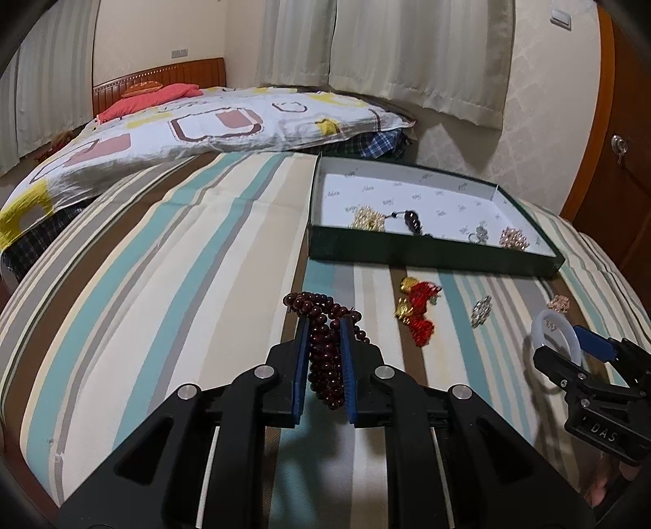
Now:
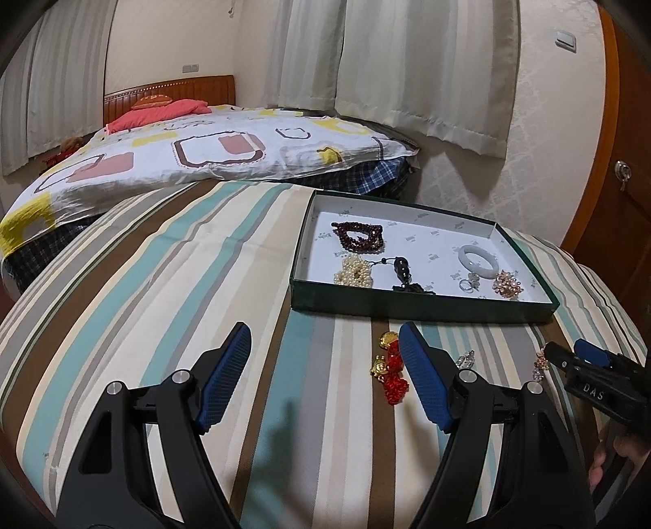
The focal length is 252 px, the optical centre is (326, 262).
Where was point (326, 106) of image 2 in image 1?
[320, 81]
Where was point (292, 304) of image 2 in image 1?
[310, 253]
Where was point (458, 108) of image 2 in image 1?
[454, 80]
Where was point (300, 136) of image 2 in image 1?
[297, 110]
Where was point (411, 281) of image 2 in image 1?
[423, 232]
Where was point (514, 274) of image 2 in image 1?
[519, 231]
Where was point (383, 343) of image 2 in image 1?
[403, 287]
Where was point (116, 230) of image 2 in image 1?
[118, 204]
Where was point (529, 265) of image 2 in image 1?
[532, 224]
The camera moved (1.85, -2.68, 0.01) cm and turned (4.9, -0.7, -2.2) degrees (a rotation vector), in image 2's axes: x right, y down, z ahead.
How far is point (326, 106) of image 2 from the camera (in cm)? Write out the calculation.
Same point in image 1: (320, 81)
Lens distortion: too large to triangulate
Depth ≈ 117.5 cm
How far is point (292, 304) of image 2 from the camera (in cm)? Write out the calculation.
Same point in image 1: (310, 253)
Lens distortion: small
Without the rotation = (310, 253) rotated by (-4.9, 0.7, 2.2) degrees = (313, 274)
Parallax in y = 274 - 304 = -30 px
Pixels from centre = 274 - 262 = 12 px
Depth = (focal length * move down - pixels from centre * move ahead) / parallax = (252 * (-2.68) - 12 * 0.01) / (-30) = (-675.36 - 0.12) / (-30) = -675.48 / (-30) = 22.5 cm
